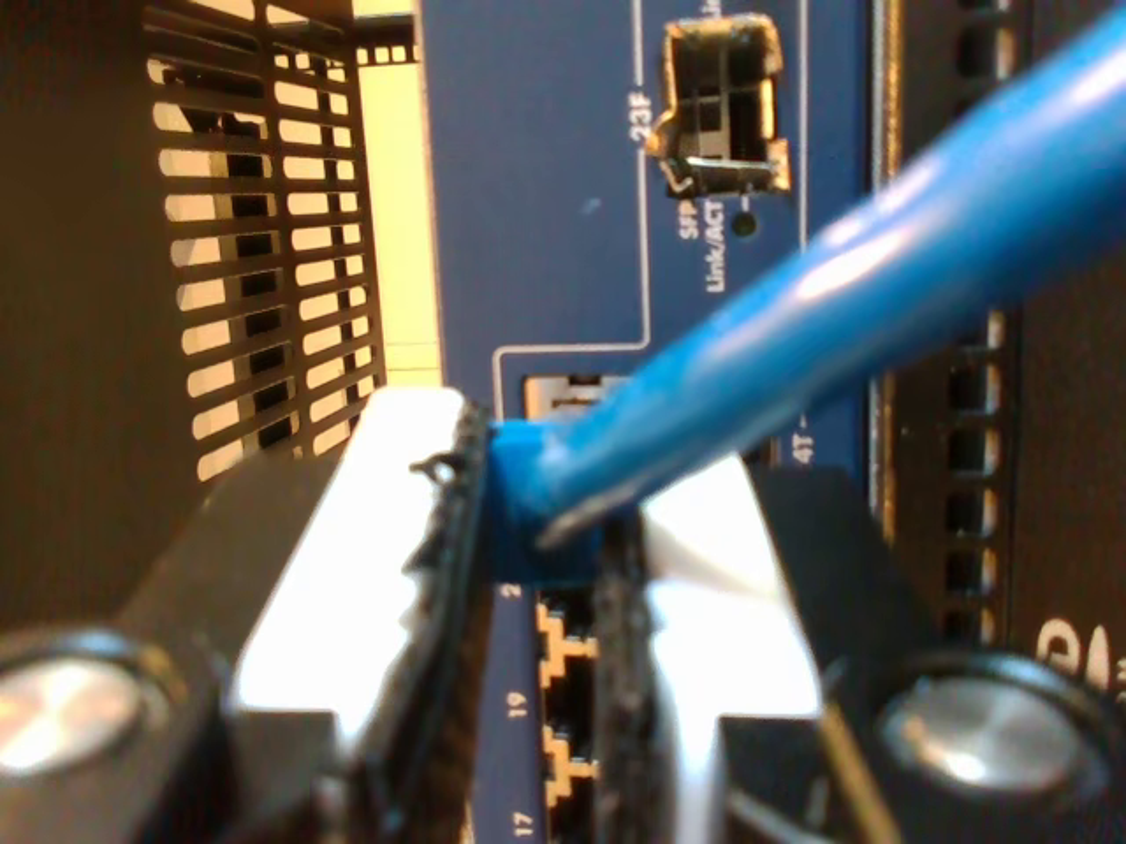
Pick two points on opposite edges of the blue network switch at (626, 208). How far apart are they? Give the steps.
True span ≈ 4.1 cm
Endpoints: (435, 208), (845, 208)
Span in pixels = 845 - 435 = 410 px
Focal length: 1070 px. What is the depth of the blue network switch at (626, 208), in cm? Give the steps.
Distance = focal length × true span / span in pixels = 1070 × 4.1 / 410 = 10.7 cm
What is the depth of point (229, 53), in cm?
37.4
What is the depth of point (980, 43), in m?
0.090
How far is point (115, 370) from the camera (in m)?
0.307
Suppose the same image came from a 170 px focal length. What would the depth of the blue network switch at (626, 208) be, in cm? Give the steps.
Distance = focal length × true span / span in pixels = 170 × 4.1 / 410 = 1.7 cm
